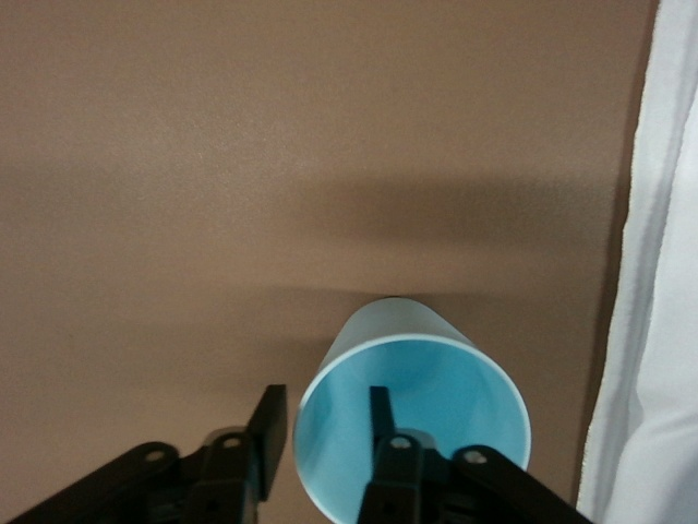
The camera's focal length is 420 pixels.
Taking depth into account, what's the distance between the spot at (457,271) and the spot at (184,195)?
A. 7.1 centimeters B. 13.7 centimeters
B. 13.7 centimeters

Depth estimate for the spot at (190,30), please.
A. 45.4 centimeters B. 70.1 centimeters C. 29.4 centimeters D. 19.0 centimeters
D. 19.0 centimeters

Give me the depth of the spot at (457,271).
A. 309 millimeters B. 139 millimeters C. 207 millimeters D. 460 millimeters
C. 207 millimeters

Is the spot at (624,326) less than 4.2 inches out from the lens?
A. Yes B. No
B. No

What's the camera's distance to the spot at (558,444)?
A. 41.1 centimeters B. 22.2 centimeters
B. 22.2 centimeters

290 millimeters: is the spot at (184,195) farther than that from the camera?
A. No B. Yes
A. No

